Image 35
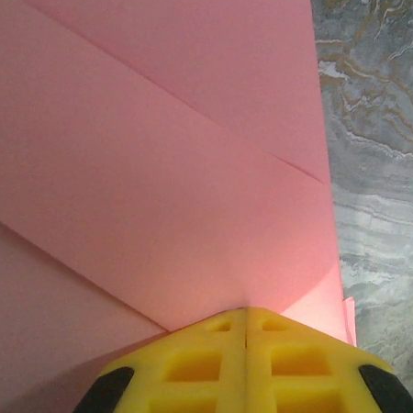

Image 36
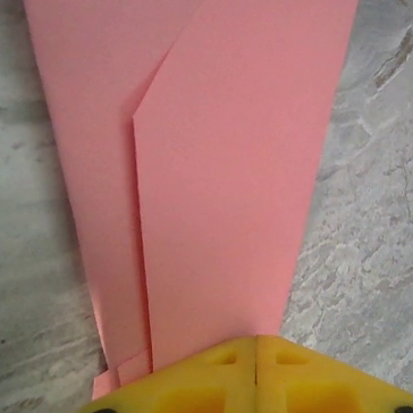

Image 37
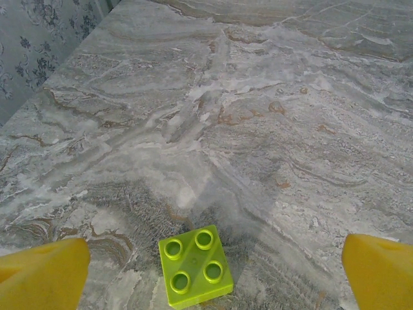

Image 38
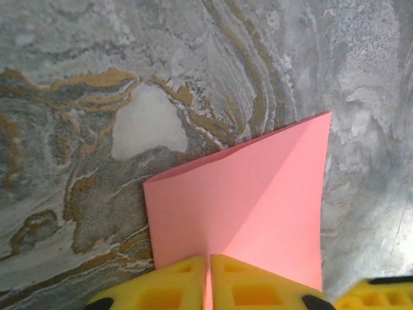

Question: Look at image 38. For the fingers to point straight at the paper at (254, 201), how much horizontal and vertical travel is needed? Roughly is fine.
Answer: right by 2 centimeters, then up by 2 centimeters

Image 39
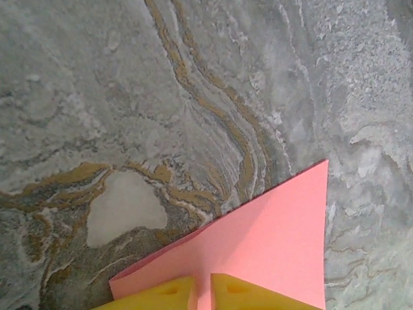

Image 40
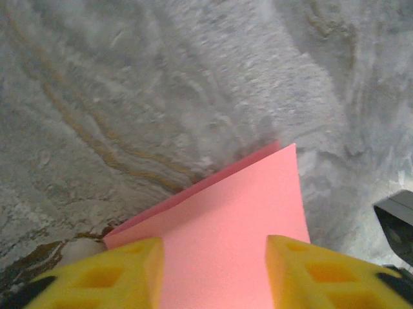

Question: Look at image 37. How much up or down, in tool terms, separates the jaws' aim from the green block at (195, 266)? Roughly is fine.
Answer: down by 3 centimeters

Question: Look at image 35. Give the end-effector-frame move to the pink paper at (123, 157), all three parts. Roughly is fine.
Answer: left by 2 centimeters, then up by 5 centimeters, then back by 1 centimeter

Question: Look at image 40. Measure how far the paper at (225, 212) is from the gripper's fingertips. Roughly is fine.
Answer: around 3 centimeters

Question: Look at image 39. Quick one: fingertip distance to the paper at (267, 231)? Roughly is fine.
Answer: around 4 centimeters

